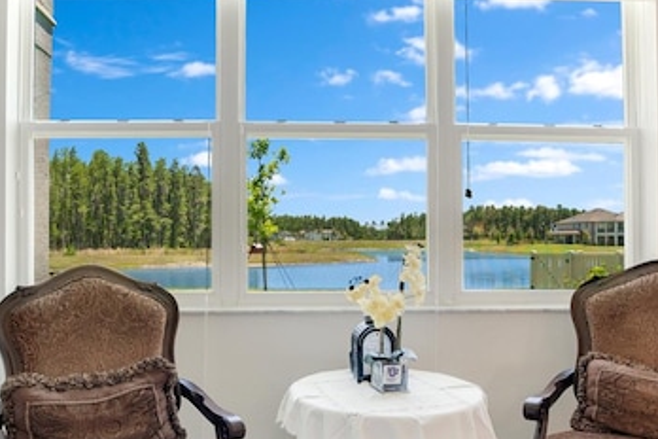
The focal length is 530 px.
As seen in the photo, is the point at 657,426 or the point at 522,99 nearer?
the point at 657,426

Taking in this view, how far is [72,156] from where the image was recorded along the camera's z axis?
2748mm

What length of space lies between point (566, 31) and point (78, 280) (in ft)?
8.83

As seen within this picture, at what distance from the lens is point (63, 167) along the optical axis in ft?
9.00

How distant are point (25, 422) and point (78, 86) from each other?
171 centimetres

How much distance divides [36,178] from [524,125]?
2.51m

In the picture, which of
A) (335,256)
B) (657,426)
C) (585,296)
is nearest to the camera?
(657,426)

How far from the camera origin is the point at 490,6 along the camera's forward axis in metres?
2.90

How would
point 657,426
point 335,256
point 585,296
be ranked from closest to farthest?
1. point 657,426
2. point 585,296
3. point 335,256

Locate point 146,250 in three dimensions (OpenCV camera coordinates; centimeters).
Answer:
(-93, 17, 271)

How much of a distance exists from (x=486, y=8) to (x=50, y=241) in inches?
100

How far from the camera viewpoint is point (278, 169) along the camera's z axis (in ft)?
9.06

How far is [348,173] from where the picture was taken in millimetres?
2788

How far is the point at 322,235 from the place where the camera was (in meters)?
2.77

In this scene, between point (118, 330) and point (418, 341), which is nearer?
point (118, 330)

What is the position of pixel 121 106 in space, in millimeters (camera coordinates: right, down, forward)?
(-1046, -556, 2773)

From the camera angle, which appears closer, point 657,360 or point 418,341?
point 657,360

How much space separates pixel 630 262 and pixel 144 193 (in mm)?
2558

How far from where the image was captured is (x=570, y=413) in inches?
102

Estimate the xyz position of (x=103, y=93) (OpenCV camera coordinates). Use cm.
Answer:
(-114, -62, 278)

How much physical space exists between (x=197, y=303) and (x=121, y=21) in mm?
1480

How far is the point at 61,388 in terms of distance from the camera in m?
1.88

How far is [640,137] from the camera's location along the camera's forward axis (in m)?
2.87
